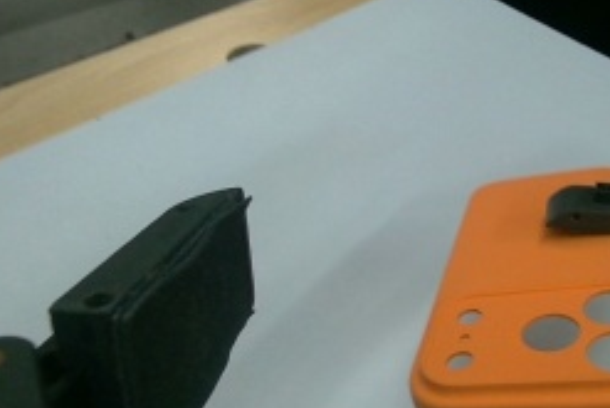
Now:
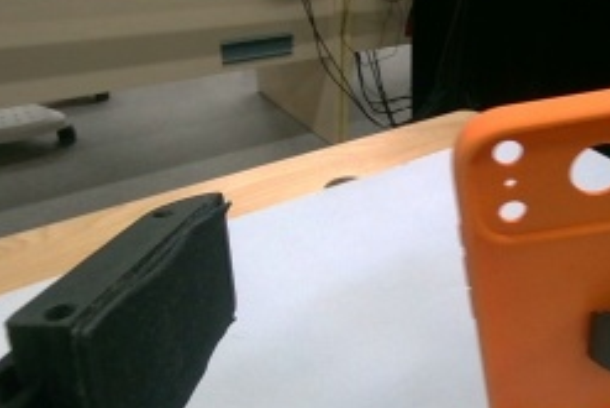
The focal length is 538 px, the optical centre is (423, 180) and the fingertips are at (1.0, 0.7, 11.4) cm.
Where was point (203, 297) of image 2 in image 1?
[228, 289]
